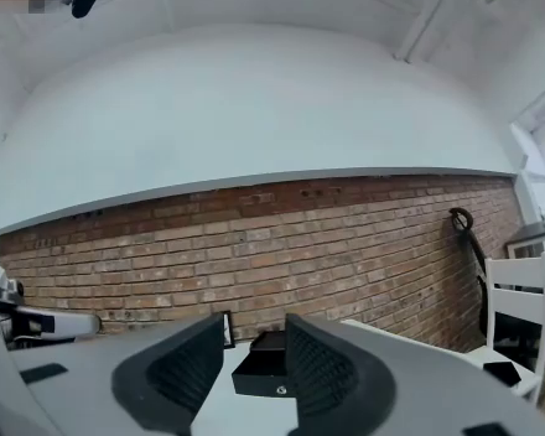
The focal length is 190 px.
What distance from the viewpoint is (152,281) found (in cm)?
69.9

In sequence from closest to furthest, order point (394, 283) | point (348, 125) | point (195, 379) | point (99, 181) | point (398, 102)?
point (195, 379) < point (99, 181) < point (394, 283) < point (348, 125) < point (398, 102)

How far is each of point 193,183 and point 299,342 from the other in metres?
0.76

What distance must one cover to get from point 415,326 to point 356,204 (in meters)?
0.73

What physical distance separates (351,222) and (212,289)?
73.1cm

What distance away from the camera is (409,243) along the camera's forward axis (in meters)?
0.93

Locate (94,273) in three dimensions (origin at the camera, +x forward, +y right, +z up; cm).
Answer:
(65.7, -85.9, -26.3)

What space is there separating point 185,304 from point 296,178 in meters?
0.75

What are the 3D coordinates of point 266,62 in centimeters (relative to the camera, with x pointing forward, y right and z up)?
(105.7, -1.8, 104.3)

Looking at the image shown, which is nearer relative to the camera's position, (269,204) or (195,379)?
(195,379)

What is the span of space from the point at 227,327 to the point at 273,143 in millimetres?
822

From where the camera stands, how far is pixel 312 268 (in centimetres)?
81.6

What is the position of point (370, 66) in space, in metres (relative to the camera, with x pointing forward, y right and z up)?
(1.255, 0.849, 1.277)

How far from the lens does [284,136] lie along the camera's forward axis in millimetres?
855

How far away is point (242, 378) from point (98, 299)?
0.80 meters

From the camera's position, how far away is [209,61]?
1006 mm

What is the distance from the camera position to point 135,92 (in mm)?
860

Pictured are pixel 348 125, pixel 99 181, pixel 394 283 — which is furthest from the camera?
pixel 348 125

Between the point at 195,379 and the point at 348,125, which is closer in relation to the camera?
the point at 195,379

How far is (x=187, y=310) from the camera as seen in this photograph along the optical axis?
0.69m

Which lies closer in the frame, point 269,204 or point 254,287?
point 254,287

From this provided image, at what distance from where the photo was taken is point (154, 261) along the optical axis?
2.389 ft

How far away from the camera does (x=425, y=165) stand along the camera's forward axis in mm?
953
